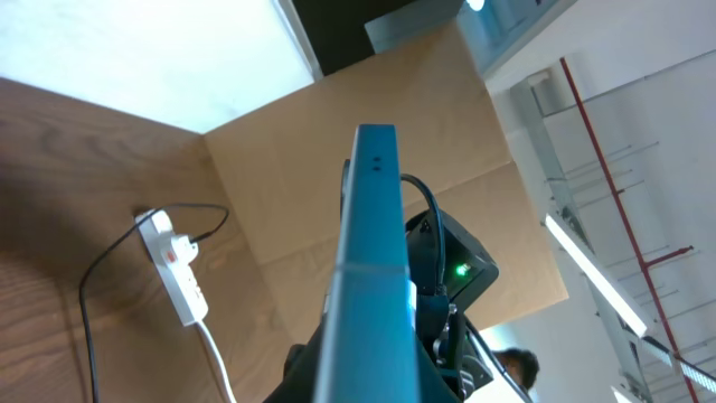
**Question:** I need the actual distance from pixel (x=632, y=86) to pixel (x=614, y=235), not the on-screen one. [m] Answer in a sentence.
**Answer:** The distance from pixel (x=632, y=86) to pixel (x=614, y=235) is 1.275 m.

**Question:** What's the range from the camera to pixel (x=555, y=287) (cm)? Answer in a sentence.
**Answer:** The camera is separated from pixel (x=555, y=287) by 100.4 cm.

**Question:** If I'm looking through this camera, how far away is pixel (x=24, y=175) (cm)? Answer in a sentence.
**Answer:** The camera sees pixel (x=24, y=175) at a depth of 43.8 cm.

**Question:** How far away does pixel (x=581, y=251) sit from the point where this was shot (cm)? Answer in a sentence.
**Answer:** The distance between the lens and pixel (x=581, y=251) is 309.3 cm.

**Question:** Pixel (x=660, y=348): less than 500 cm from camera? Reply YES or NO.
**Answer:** YES

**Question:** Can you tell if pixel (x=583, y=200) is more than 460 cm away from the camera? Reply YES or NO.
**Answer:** NO

